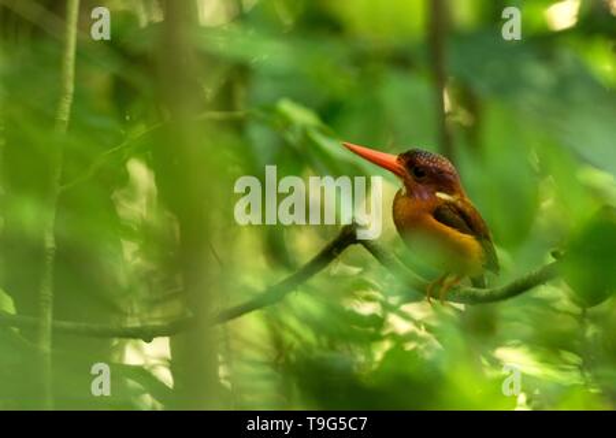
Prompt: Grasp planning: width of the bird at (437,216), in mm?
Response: My estimate is 40 millimetres.

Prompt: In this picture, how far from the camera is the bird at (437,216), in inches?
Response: The depth is 45.3 inches.

